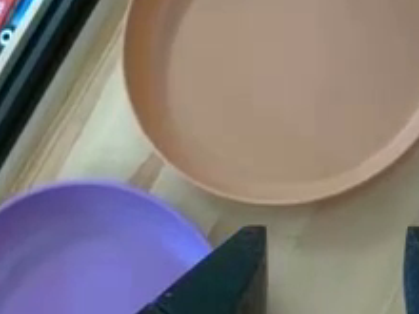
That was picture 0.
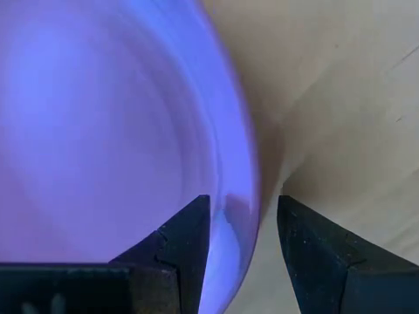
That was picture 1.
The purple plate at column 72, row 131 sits 0.126 meters from the camera.
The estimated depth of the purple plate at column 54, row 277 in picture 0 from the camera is 0.359 meters.
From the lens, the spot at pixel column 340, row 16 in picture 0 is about 0.336 meters away.
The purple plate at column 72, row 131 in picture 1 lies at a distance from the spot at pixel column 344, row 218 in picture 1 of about 0.119 meters.
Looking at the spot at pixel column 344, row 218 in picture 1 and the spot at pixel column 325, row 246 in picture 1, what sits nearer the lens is the spot at pixel column 325, row 246 in picture 1.
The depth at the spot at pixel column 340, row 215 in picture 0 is 0.315 meters.
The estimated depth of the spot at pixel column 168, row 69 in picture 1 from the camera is 0.105 meters.
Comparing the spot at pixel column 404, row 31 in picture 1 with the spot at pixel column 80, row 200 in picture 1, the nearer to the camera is the spot at pixel column 404, row 31 in picture 1.
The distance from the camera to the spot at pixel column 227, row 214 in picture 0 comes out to 0.338 meters.
